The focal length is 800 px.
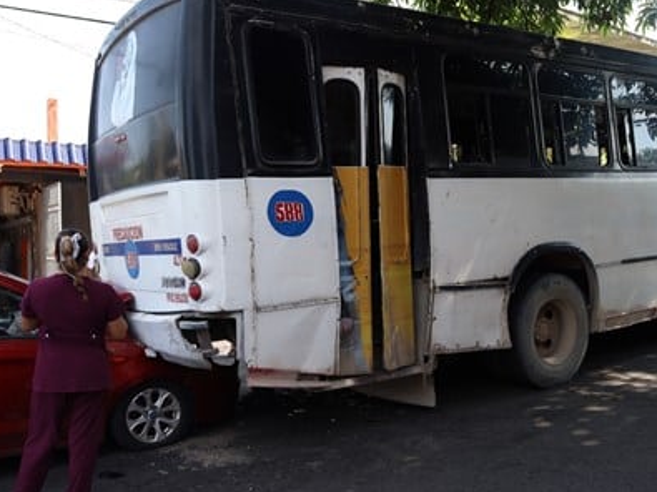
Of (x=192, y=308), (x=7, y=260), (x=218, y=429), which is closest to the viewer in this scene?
(x=192, y=308)

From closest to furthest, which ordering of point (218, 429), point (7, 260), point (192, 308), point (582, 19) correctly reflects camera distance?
point (192, 308) < point (218, 429) < point (582, 19) < point (7, 260)

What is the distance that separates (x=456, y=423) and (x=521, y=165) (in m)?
2.26

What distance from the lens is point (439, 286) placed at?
6064 millimetres

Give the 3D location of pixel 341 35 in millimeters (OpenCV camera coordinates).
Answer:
(97, -1473, 5666)

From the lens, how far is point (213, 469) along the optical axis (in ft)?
17.4

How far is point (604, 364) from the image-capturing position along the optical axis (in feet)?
26.5

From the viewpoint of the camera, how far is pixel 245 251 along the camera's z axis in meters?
5.06

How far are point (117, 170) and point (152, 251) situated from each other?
0.91 meters

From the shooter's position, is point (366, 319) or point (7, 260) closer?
point (366, 319)

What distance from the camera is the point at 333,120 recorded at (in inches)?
223

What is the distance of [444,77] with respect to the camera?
6.27 meters

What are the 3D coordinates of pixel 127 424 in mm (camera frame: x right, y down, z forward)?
(-1420, 1266, 5675)

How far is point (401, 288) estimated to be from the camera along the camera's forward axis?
590 cm

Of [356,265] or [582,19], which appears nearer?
[356,265]

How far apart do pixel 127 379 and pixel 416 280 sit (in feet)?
7.25

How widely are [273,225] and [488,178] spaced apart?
212cm

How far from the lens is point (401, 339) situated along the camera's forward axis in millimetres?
5919

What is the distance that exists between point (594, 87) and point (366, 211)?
125 inches

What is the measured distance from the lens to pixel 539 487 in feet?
15.2

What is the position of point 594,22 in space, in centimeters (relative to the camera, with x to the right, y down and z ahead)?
(265, -223, 792)

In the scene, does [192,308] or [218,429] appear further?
[218,429]

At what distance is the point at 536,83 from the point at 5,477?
205 inches
